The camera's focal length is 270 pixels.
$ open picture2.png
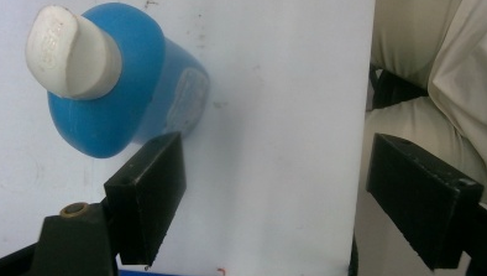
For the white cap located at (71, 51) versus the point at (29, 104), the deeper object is the point at (29, 104).
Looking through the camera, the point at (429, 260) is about 73 mm away.
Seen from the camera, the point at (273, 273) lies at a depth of 302 mm.
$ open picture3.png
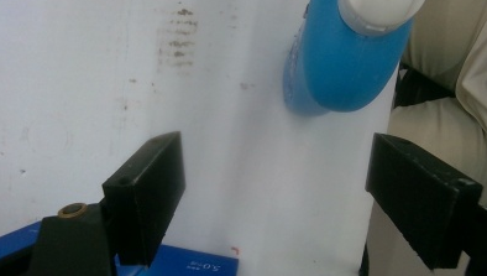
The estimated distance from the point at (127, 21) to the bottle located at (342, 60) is 265 mm.
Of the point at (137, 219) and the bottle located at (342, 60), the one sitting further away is the bottle located at (342, 60).
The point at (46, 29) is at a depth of 309 mm.
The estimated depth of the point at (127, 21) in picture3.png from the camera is 301 mm.
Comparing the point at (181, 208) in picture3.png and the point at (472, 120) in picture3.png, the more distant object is the point at (472, 120) in picture3.png.
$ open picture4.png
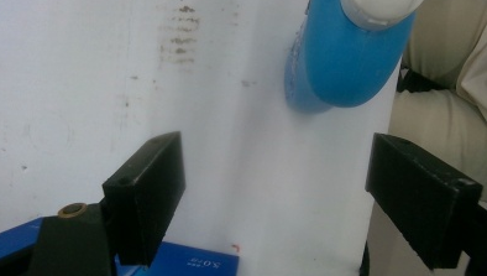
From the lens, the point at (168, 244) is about 311 mm away.
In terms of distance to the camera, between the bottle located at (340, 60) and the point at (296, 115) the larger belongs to the point at (296, 115).
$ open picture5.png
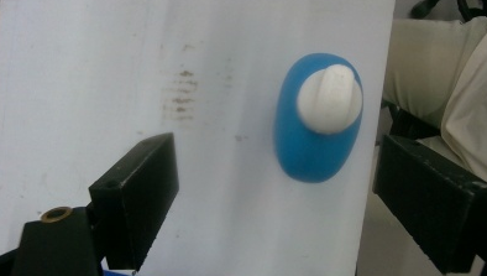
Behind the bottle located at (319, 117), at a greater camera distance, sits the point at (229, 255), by 194 mm.
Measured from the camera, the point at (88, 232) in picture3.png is 61 mm away.
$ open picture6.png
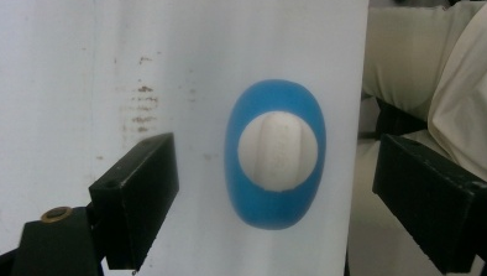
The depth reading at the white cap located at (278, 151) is 102 mm.
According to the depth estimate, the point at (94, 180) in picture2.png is 302 mm from the camera.
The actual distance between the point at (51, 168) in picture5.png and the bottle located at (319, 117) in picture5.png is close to 368 mm.
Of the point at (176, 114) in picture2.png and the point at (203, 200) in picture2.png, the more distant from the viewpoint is the point at (203, 200) in picture2.png.
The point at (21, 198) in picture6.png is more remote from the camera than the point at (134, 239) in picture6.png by 247 mm.
